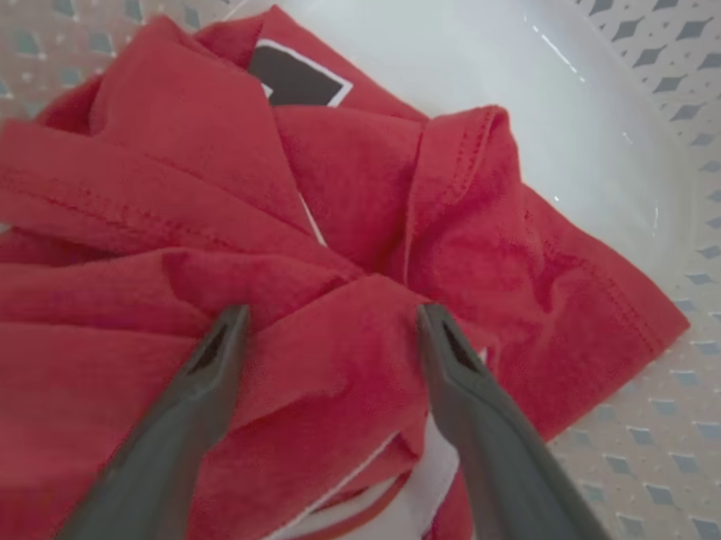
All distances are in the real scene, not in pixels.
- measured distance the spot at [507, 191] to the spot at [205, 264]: 8.8 centimetres
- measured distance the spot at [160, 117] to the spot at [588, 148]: 16.7 centimetres
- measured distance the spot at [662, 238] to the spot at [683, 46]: 6.9 centimetres
